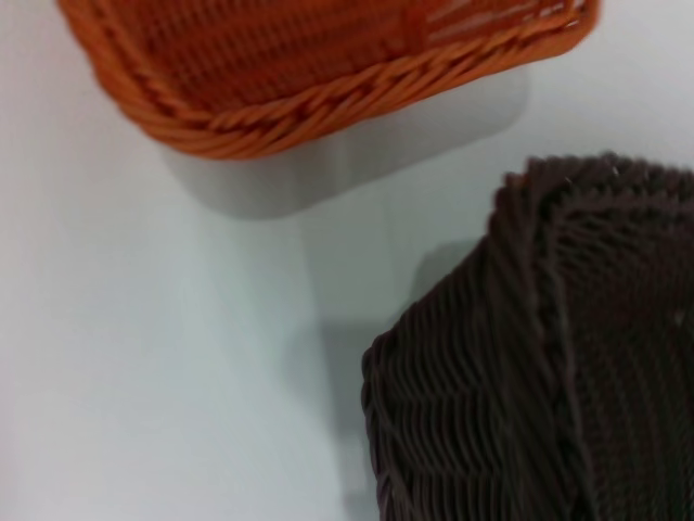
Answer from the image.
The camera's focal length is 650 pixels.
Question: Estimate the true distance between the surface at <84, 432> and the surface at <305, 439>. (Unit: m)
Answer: 0.088 m

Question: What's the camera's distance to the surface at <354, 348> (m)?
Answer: 0.288 m

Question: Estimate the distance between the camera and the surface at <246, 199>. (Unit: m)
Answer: 0.274 m

